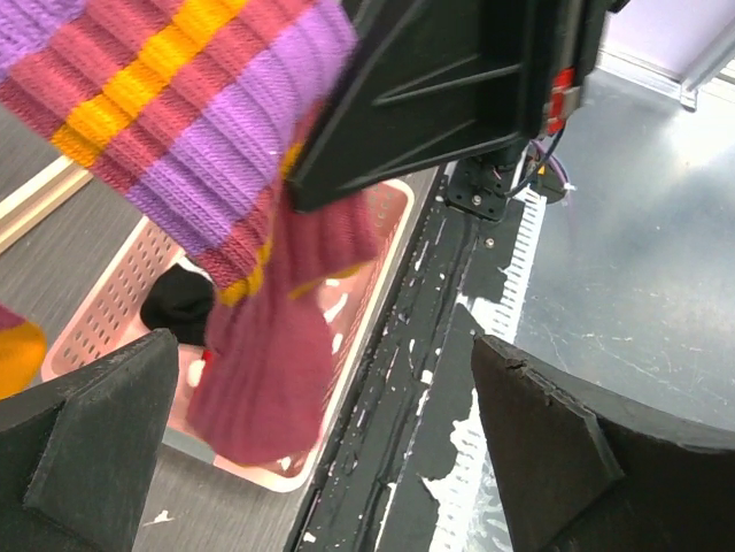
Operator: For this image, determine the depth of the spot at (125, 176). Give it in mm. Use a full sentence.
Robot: The spot at (125, 176) is at a depth of 116 millimeters.
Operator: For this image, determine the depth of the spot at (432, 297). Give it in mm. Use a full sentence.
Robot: The spot at (432, 297) is at a depth of 525 millimeters.
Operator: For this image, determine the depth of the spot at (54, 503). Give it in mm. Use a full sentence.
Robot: The spot at (54, 503) is at a depth of 79 millimeters.
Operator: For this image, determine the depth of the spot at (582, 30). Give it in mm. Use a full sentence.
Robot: The spot at (582, 30) is at a depth of 150 millimeters.
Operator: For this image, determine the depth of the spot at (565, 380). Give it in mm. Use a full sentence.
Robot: The spot at (565, 380) is at a depth of 104 millimeters.
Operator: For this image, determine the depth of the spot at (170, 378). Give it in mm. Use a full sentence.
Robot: The spot at (170, 378) is at a depth of 138 millimeters.
